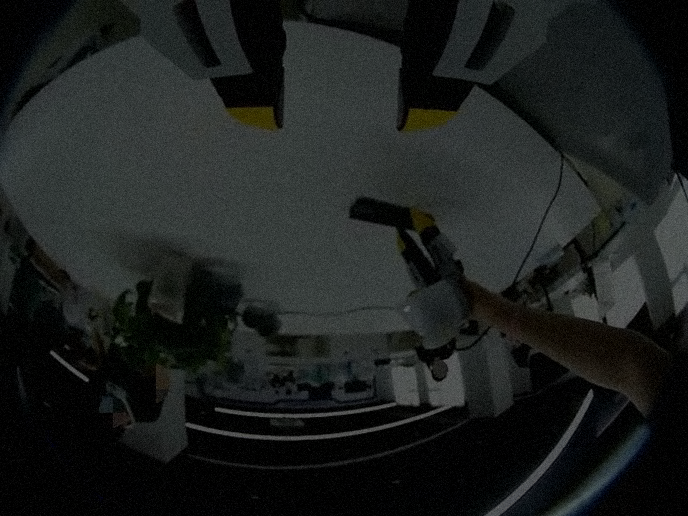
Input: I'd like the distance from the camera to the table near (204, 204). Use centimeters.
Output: 29.7 centimeters
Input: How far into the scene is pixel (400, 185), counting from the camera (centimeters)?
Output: 30.7 centimeters
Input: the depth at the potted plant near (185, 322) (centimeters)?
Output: 38.3 centimeters
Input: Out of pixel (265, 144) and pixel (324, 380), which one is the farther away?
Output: Pixel (324, 380)
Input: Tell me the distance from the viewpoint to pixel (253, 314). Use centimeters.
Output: 62.3 centimeters
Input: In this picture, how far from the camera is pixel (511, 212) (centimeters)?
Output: 37.2 centimeters
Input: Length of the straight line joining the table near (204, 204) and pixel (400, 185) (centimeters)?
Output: 29.3 centimeters
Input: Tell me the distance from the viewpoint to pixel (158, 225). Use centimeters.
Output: 32.3 centimeters
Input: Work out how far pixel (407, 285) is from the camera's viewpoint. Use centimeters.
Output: 62.1 centimeters
